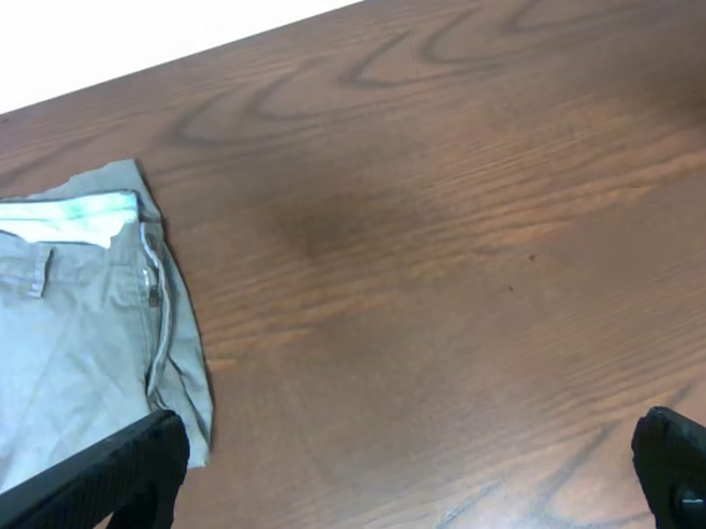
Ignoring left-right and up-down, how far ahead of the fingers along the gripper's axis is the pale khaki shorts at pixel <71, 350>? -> 23.9cm or so.
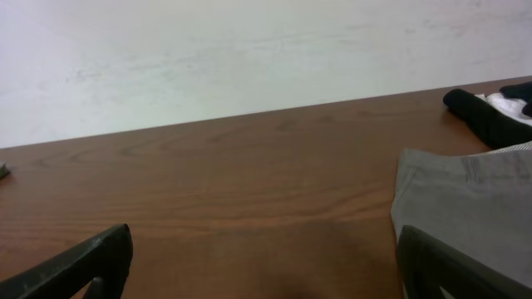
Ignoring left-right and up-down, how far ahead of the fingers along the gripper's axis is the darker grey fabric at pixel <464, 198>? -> 18.2cm or so.
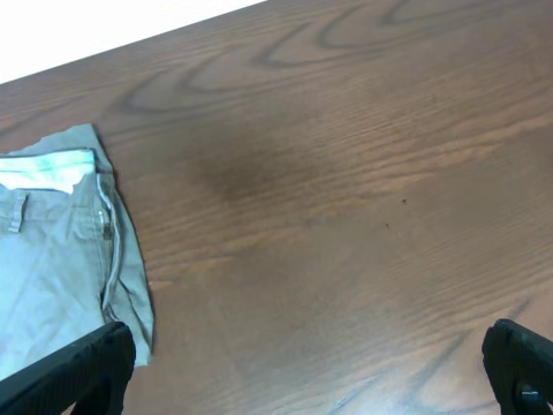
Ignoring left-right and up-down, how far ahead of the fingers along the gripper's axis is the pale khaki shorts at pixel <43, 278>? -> 23.4cm or so.
